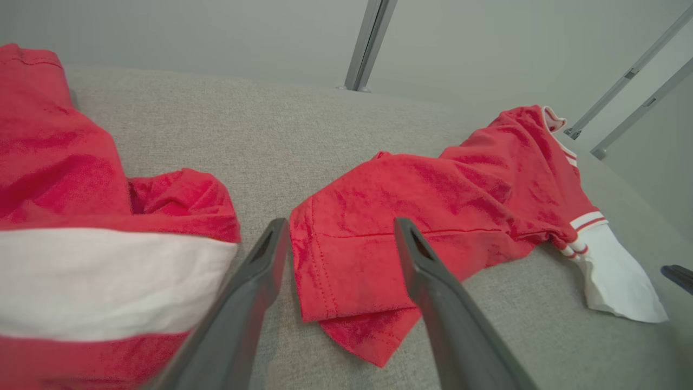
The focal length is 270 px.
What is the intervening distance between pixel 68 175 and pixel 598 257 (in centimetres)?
41.4

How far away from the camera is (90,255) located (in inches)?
3.28

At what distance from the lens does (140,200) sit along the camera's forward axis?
0.152 metres

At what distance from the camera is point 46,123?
0.401ft

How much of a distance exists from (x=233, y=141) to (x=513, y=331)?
0.261m

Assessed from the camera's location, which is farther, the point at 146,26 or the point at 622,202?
the point at 146,26

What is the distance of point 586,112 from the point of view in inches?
38.49

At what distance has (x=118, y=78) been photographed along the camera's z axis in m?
0.270

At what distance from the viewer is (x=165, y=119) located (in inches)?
9.15

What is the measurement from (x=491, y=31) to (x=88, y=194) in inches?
32.66

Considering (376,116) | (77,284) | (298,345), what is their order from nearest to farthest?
1. (77,284)
2. (298,345)
3. (376,116)

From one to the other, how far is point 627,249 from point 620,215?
79mm

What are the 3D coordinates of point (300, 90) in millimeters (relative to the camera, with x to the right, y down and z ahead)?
(-56, -126, 347)

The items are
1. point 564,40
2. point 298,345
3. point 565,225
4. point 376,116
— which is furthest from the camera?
point 564,40

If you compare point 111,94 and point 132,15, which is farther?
point 132,15

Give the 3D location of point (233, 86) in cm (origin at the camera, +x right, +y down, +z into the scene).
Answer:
(-12.6, -11.7, 30.8)

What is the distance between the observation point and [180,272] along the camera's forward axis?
99 mm

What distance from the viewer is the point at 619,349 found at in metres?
0.204

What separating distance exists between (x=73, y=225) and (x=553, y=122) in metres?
0.446

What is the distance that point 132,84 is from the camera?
10.48 inches

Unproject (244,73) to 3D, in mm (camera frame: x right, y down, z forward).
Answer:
(-214, -247, 578)

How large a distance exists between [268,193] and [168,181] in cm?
6.4

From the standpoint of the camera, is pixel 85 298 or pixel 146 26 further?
pixel 146 26
